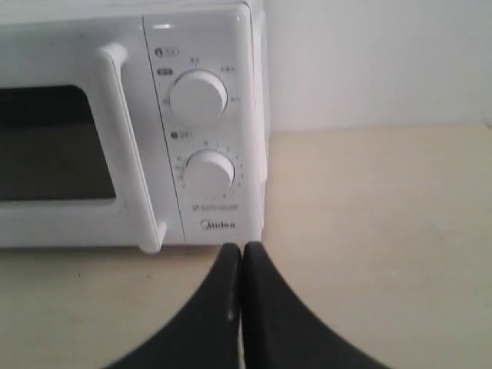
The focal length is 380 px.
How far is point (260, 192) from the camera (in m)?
0.38
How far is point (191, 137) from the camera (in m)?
0.33
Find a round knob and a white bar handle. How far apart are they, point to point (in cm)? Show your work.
Round knob: pixel (198, 94), depth ≈ 30.2 cm
White bar handle: pixel (115, 130), depth ≈ 30.2 cm
Difference in the image plane ≈ 7.2 cm
Depth difference = 30.2 - 30.2 = 0.0 cm
Total distance = sqrt(difference in the image plane^2 + depth difference^2) = sqrt(7.2^2 + 0.0^2) = 7.2 cm
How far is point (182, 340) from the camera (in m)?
0.07
